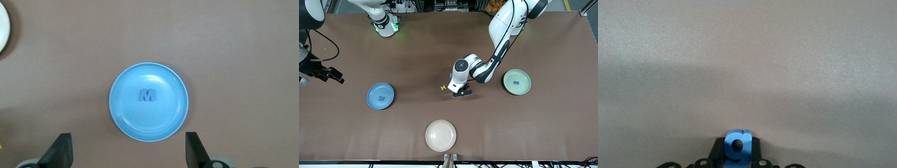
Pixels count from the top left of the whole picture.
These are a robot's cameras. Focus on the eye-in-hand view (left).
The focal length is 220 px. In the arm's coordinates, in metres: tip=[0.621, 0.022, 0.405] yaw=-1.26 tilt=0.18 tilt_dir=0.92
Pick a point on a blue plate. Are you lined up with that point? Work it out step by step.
Blue plate: at (131, 120)
Going straight down, the gripper lands at: (154, 85)
Offset right in the image ≈ -0.058 m
Offset up in the image ≈ -0.089 m
Image right, in the arm's axes = (cos(yaw), sin(yaw)) = (cos(-1.26), sin(-1.26)) = (0.306, -0.952)
Image up, in the arm's axes = (-sin(yaw), cos(yaw)) = (0.952, 0.306)
Move = offset right * image right + offset up * image up = -0.058 * (0.306, -0.952) + (-0.089) * (0.952, 0.306) = (-0.102, 0.028) m
Target = tip + move = (0.621, 0.022) + (-0.102, 0.028) = (0.519, 0.050) m
Distance to move = sqrt((-0.102)^2 + 0.028^2) = 0.106 m
Lined up (within 0.02 m)? 0.106 >= 0.02, so no
